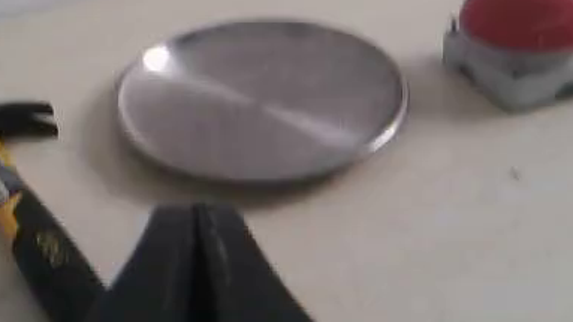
Query: Point to the hammer.
Result: (3, 192)
